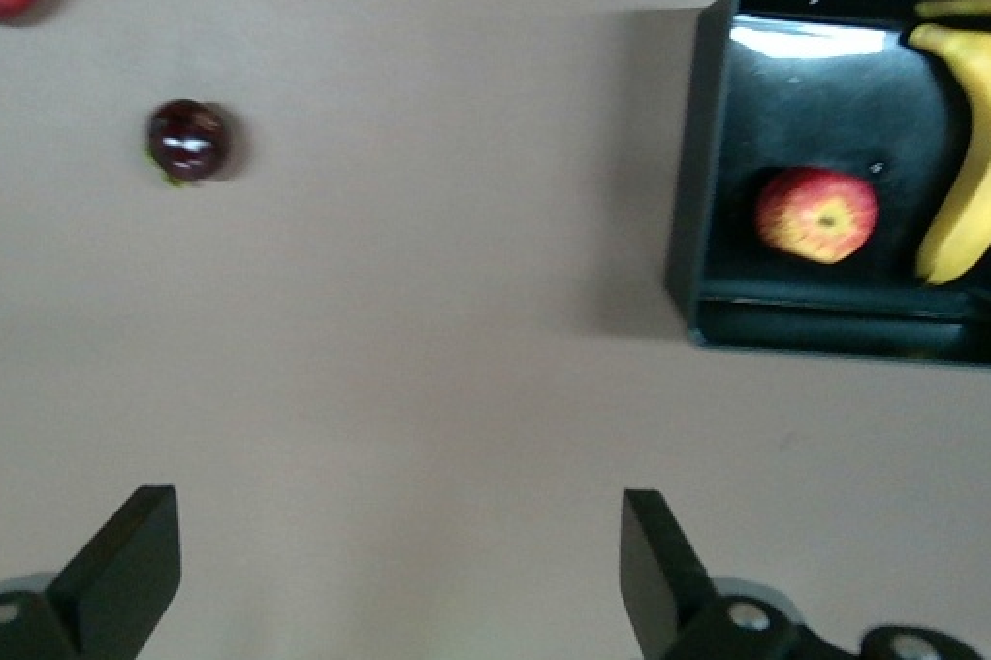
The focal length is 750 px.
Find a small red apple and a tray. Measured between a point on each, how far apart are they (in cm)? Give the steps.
Small red apple: pixel (817, 214), depth ≈ 51.3 cm
Tray: pixel (803, 70), depth ≈ 55.9 cm
Difference across the image ≈ 11.0 cm
Depth difference = 55.9 − 51.3 = 4.6 cm
Distance = √(difference across the image² + depth difference²) = √(11.0² + 4.6²) = 11.9 cm
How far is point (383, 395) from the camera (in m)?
0.620
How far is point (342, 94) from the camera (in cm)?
57.2
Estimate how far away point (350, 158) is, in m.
0.582
